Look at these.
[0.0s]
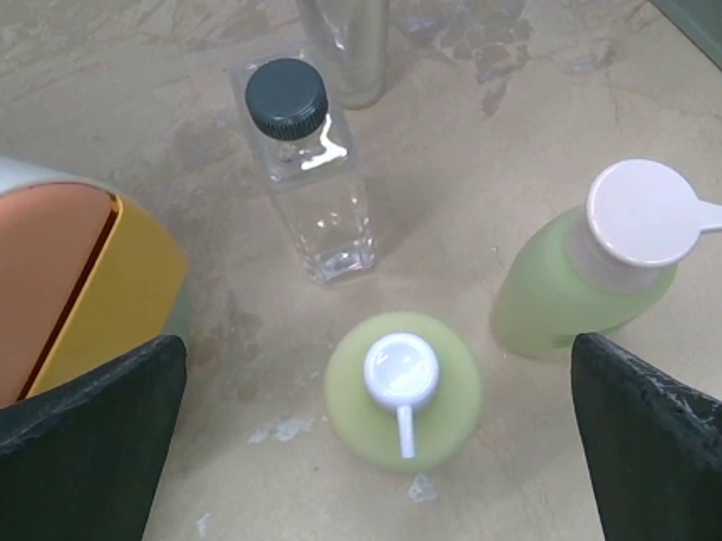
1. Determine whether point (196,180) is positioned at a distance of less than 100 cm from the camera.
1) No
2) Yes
2
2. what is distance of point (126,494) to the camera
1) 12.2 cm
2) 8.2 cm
1
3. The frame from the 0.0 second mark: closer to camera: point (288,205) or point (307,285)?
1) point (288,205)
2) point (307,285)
1
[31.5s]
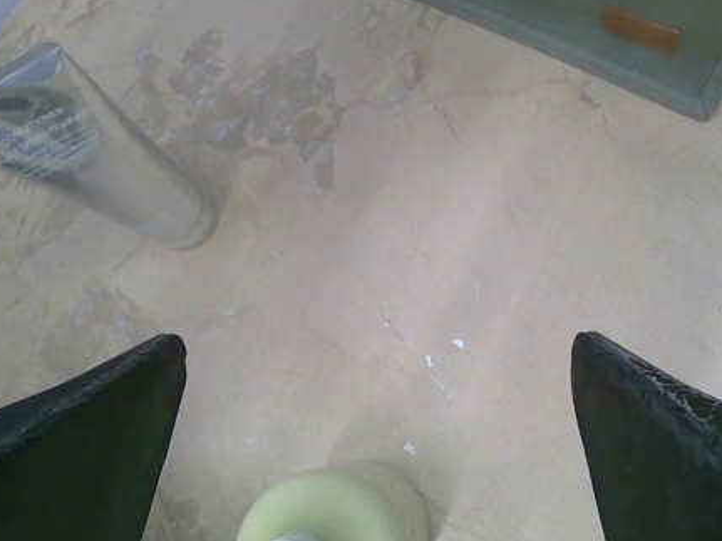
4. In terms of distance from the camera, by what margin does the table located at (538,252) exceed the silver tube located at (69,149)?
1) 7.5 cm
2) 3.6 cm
1
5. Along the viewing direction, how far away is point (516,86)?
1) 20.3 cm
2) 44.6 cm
2
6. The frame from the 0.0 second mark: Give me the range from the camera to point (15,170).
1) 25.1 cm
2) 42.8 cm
1
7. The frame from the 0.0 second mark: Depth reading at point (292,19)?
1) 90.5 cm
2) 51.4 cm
2
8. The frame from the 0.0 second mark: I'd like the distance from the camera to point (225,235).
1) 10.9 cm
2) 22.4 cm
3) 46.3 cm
3
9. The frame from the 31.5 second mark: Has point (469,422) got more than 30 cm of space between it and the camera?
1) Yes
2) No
1
